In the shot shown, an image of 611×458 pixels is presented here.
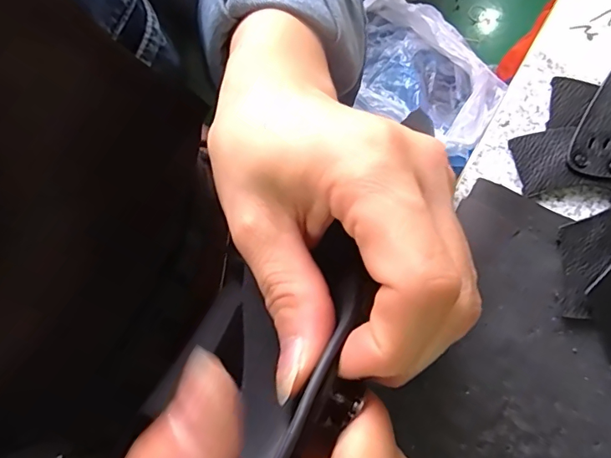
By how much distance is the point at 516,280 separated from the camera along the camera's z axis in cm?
24.4

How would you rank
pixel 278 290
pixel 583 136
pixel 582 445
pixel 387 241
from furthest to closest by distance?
pixel 583 136, pixel 582 445, pixel 278 290, pixel 387 241

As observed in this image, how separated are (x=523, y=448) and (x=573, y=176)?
147 mm

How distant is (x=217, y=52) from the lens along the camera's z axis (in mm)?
214

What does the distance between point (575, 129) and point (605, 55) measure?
9.7 cm

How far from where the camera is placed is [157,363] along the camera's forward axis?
0.956ft

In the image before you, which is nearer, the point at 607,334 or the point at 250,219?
the point at 250,219

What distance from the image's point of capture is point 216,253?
318mm

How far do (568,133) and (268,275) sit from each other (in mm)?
215

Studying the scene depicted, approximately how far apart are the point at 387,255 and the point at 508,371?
0.565ft

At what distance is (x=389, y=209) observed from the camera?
10.5 centimetres

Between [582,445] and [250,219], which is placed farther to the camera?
[582,445]

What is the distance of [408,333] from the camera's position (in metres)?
0.10

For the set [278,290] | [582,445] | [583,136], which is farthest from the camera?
[583,136]

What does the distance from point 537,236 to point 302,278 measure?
175 millimetres

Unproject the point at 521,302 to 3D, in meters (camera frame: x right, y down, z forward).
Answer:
(0.113, 0.038, 0.241)

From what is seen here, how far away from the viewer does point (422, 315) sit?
0.329 ft

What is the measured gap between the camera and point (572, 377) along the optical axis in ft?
0.76

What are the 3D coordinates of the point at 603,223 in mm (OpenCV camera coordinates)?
(161, -3, 245)

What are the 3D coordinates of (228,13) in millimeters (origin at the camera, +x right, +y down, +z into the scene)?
(-32, -90, 202)

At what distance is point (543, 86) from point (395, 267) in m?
0.23

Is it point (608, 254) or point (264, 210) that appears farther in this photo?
point (608, 254)

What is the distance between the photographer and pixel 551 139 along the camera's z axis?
261 millimetres
